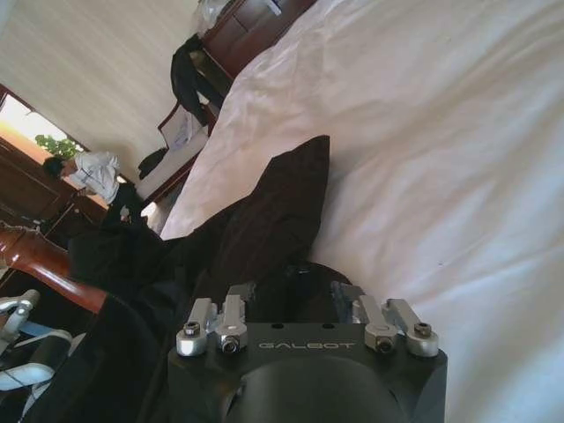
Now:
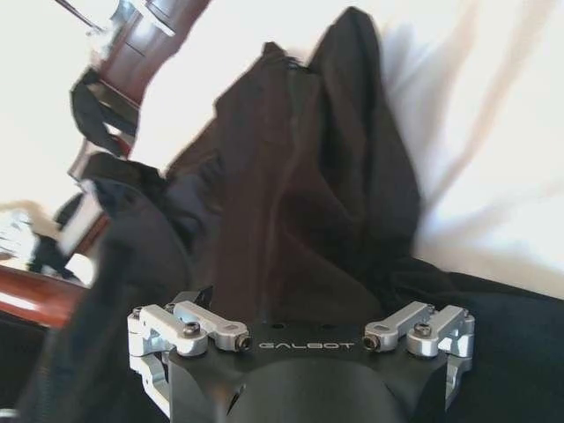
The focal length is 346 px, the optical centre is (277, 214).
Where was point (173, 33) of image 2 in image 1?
[280, 13]
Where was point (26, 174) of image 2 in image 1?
[123, 120]
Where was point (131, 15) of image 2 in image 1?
out of view
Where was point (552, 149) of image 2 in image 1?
out of view
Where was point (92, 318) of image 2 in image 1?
[82, 394]
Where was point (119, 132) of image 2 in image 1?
[208, 102]
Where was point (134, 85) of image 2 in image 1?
[232, 58]
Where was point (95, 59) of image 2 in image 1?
[202, 27]
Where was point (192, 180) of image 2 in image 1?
[211, 275]
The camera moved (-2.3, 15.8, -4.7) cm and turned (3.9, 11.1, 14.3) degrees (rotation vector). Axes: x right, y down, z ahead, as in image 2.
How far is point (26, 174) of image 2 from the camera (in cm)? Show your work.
Same point in image 1: (123, 120)
Lens distortion: small
Without the rotation = (123, 120) rotated by (-3.9, -11.1, -14.3) degrees = (19, 189)
Parallax in y = 189 - 174 = 15 px
Pixels from centre = 189 - 214 = -25 px
Depth = (focal length · move down - pixels from centre · move ahead) / parallax = (346 · 15.8 - (-25) · (-4.7)) / 15 = (5466.8 - 117.5) / 15 = 5349.3 / 15 = 356.6 cm
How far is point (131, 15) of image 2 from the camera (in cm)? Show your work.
Same point in image 1: out of view, so can't triangulate
Estimated depth ≈ 260.9 cm
